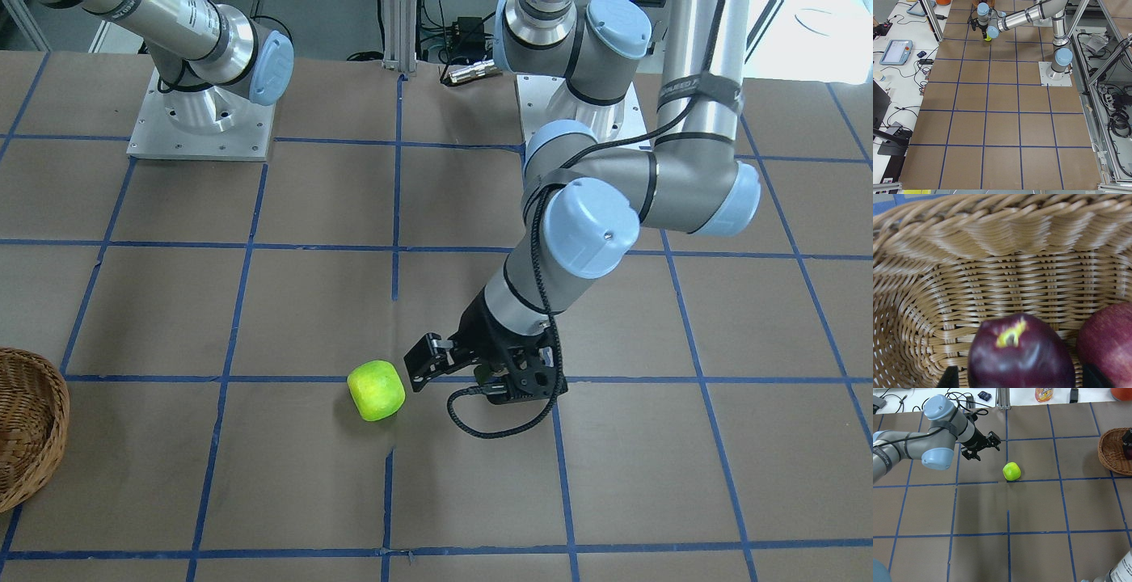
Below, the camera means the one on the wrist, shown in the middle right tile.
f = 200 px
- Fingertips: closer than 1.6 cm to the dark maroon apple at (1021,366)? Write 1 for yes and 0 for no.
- 0
